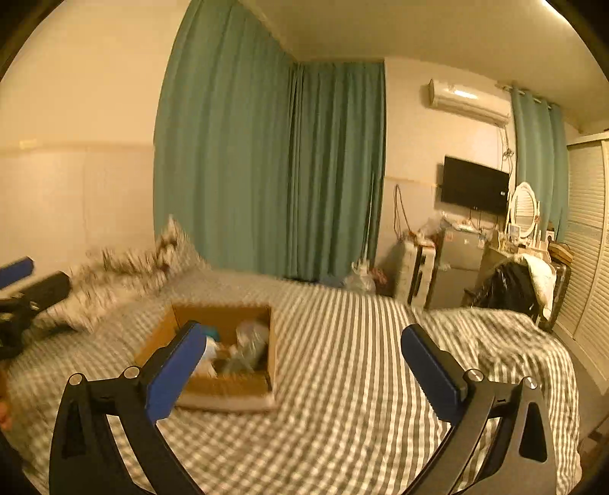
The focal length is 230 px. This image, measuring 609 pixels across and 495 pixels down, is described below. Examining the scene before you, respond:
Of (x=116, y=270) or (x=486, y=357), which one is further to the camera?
(x=116, y=270)

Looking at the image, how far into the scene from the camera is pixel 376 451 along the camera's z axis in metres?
0.244

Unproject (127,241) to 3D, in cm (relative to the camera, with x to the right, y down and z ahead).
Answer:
(-67.7, -5.2, 71.4)

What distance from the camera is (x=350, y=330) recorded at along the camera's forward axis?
0.529 m

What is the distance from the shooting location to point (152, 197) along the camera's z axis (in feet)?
2.663

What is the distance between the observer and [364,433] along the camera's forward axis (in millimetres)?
277

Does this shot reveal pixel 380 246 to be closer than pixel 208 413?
No

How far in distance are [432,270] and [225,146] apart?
175.5 centimetres

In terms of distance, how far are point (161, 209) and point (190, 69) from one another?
739 millimetres

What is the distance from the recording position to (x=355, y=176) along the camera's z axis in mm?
2152

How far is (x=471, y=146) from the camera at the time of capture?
5.375 ft

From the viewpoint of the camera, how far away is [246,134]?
4.650ft

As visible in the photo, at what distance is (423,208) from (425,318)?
1681 millimetres

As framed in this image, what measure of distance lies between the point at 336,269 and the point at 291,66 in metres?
2.241

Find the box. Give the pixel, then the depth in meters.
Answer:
[228,385], 0.281 meters

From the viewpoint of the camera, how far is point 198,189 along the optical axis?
1159 mm

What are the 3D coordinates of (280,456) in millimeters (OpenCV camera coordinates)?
(-32, 276, 234)

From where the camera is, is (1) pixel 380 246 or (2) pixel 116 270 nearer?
(2) pixel 116 270
